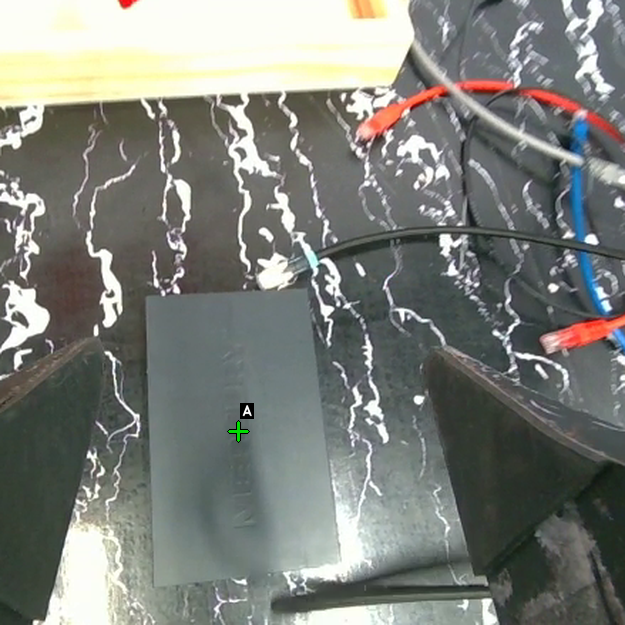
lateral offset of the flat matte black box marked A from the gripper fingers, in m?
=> 0.019 m left.
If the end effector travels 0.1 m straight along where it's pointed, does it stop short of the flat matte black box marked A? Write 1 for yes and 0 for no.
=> 0
